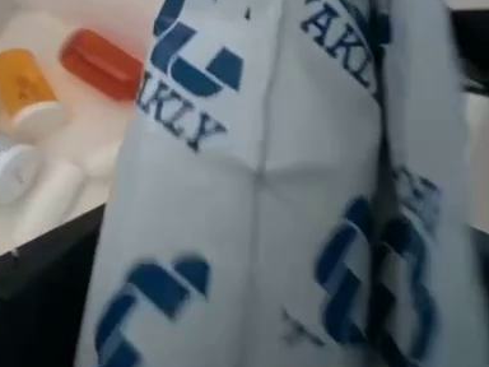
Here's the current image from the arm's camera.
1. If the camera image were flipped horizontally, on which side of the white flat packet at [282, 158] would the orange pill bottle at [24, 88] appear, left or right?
right
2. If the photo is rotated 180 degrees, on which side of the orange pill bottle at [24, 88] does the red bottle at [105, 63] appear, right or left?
left
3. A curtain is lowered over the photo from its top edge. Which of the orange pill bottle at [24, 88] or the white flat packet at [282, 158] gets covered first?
the orange pill bottle
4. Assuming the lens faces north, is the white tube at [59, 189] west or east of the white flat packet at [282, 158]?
west
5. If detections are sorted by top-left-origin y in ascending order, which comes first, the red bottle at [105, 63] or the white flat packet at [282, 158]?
the red bottle
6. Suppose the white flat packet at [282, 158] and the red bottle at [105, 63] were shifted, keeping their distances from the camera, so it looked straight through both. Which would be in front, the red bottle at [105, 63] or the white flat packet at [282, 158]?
the white flat packet
